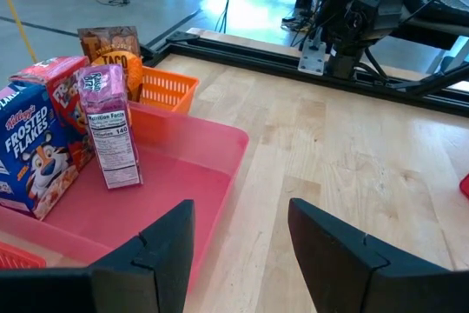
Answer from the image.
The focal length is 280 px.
### Is the purple packet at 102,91 skinnier than 8 centimetres? Write 1 for yes and 0 for no.
1

### Considering only the image's vertical axis, to reach the pink tray at 99,216, which way does the purple packet need to move?
down

### Tell me which way the pink tray at 99,216 should move sideways to be centred in the frame.
right

### In image coordinates, must the red box at 52,72 move up or down to reach the pink tray at 99,216?
down

